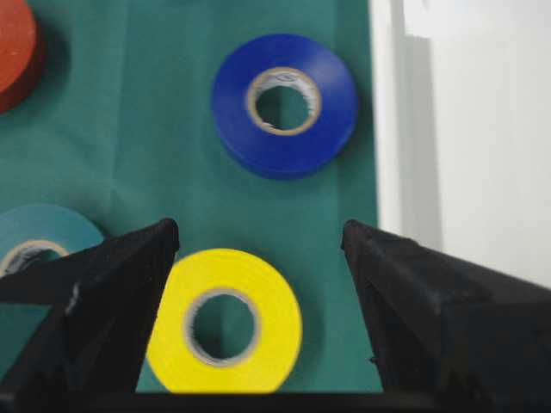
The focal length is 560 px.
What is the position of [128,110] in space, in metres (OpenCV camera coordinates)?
(-0.077, -0.056, 0.299)

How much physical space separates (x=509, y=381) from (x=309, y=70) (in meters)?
0.23

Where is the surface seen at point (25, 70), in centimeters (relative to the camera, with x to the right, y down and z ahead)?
(-12.6, -7.4, 28.5)

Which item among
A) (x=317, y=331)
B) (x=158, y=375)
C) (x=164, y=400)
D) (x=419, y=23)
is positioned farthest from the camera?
(x=419, y=23)

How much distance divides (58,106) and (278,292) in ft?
0.51

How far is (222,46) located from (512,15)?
0.16 m

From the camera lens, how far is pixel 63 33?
12.08 inches

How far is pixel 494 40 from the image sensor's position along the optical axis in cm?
31.1

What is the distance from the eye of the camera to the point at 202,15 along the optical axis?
1.022 ft

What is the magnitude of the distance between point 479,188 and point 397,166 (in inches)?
2.70

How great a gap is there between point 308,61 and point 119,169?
0.372ft

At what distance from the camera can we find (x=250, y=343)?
0.912 feet

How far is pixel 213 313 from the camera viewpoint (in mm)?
281

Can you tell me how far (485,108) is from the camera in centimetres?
30.4

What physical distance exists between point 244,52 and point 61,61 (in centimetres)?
10.1

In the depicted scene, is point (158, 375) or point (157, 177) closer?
point (158, 375)

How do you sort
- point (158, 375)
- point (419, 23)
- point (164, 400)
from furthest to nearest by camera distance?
point (419, 23)
point (158, 375)
point (164, 400)

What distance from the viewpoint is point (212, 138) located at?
0.30 meters

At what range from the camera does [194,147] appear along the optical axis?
0.30 m

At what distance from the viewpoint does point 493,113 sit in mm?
304

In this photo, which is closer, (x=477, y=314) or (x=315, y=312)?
(x=477, y=314)

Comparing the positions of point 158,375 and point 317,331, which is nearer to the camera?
point 158,375

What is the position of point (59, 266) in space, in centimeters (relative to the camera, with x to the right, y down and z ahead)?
(-4.0, 1.0, 10.6)
